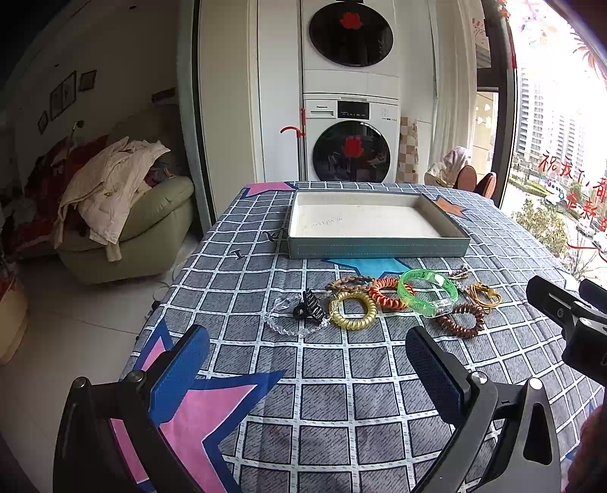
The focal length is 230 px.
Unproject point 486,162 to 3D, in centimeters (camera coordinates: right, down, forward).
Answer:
(132.7, -71.3, 124.0)

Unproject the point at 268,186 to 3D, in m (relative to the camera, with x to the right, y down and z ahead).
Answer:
(-0.106, -0.206, 0.631)

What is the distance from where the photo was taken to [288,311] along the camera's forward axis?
25.1cm

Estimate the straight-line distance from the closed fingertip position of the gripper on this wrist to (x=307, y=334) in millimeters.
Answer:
102

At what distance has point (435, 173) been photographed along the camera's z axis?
1037 millimetres

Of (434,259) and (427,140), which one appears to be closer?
(434,259)

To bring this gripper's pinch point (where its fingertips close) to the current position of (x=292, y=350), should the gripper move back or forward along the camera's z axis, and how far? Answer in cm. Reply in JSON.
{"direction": "forward", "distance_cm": 7.9}

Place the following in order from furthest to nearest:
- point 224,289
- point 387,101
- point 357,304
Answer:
point 387,101 > point 224,289 > point 357,304

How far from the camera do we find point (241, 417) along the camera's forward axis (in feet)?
0.503

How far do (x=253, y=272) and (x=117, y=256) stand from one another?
38.95 inches

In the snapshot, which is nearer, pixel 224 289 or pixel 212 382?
pixel 212 382

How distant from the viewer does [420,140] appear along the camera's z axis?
1.352 metres

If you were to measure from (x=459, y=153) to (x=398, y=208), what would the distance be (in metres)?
0.851

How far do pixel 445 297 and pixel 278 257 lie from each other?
0.236 meters

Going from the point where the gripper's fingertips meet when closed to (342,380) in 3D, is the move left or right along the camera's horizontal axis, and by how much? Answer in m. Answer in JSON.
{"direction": "right", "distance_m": 0.031}

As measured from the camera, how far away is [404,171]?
1.429 m

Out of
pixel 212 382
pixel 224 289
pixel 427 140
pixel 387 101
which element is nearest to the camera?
pixel 212 382

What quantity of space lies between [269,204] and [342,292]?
12.91 inches

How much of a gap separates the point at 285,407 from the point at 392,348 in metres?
0.114

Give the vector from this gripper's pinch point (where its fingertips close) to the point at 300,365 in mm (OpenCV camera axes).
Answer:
(-5, 60, 65)

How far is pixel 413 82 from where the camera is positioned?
44.04 inches

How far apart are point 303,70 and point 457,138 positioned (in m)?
0.975

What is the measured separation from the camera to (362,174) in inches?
54.78

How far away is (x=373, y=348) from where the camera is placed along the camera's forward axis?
0.207 metres

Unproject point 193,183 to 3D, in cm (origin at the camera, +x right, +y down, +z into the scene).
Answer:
(-62.3, -42.2, 114.4)

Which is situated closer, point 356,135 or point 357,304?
point 357,304

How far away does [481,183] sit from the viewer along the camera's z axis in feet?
2.831
